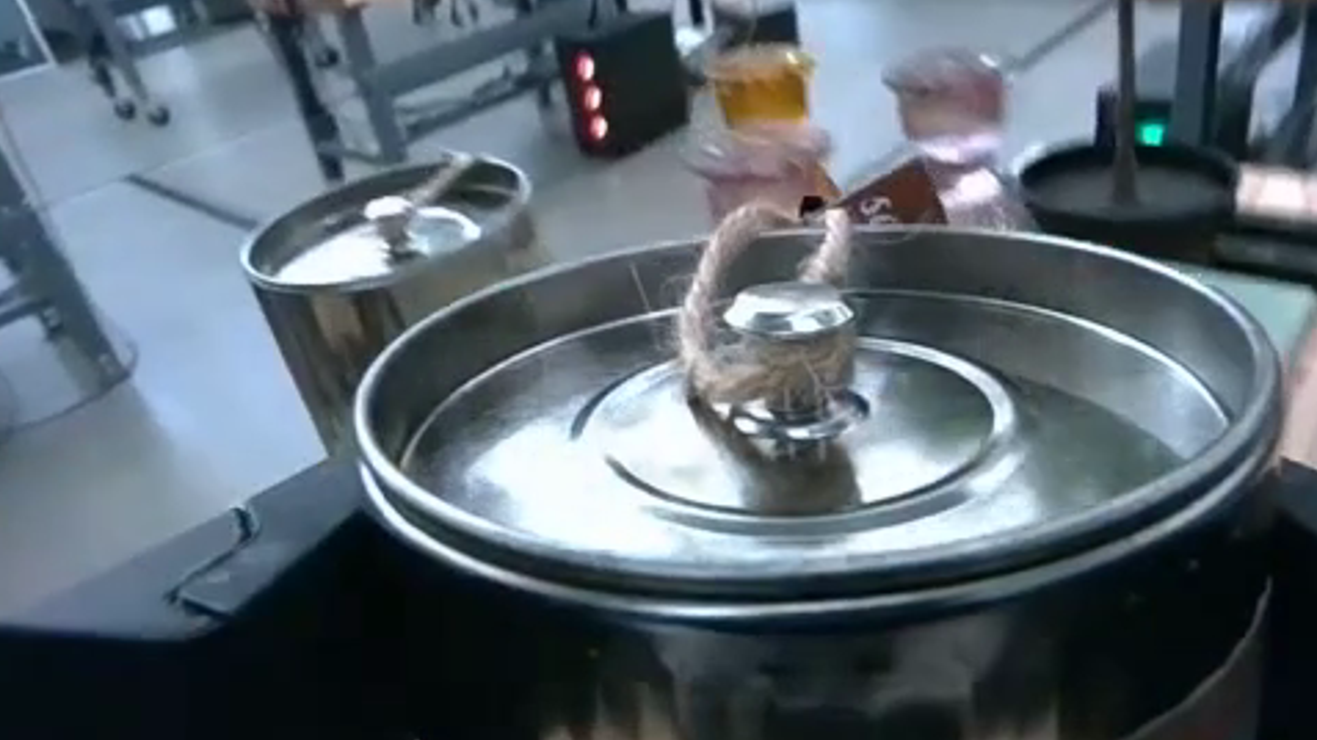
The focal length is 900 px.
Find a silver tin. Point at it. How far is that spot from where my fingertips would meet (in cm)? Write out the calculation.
Where the fingertips would meet: at (805, 460), depth ≈ 11.0 cm
Silver tin: at (368, 258), depth ≈ 24.5 cm
Forward = object depth − fingertip depth = 24.5 − 11.0 = 13.5 cm
Right of the fingertips ≈ -10.7 cm
Down from the fingertips ≈ -3.2 cm
Distance = √(forward² + right² + down²) = √(13.5² + (-10.7)² + (-3.2)²) = 17.5 cm
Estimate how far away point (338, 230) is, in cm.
26.1
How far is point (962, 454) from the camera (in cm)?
8.2
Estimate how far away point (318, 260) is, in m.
0.247
